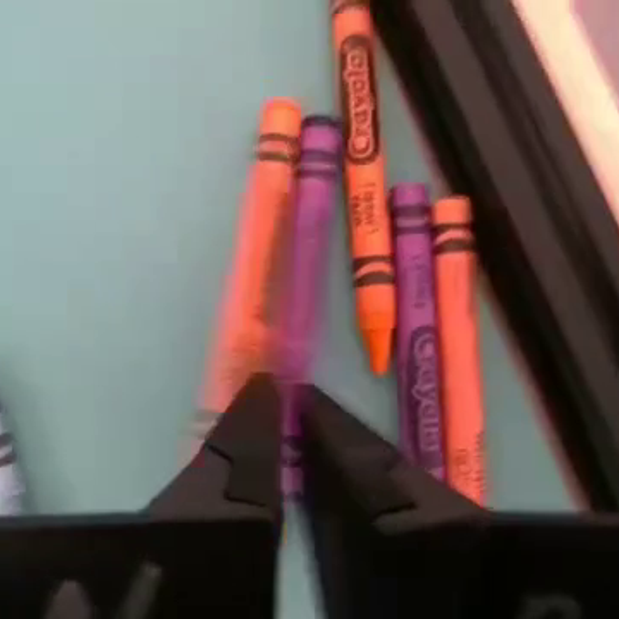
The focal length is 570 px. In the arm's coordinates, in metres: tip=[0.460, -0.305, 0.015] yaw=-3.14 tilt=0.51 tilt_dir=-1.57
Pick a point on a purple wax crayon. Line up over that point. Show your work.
Purple wax crayon: at (306, 258)
Going straight down, the gripper lands at: (287, 409)
Offset right in the image ≈ 0.003 m
Offset up in the image ≈ 0.027 m
Image right, in the arm's axes = (cos(yaw), sin(yaw)) = (cos(-3.14), sin(-3.14)) = (-1.000, -0.002)
Image up, in the arm's axes = (-sin(yaw), cos(yaw)) = (0.002, -1.000)
Move = offset right × image right + offset up × image up = 0.003 × (-1.000, -0.002) + 0.027 × (0.002, -1.000) = (-0.003, -0.027) m
Target = tip + move = (0.460, -0.305) + (-0.003, -0.027) = (0.457, -0.332) m
Length of the move = √((-0.003)² + (-0.027)²) = 0.027 m
Already lined up (within 0.02 m)? 0.027 ≥ 0.02, so no
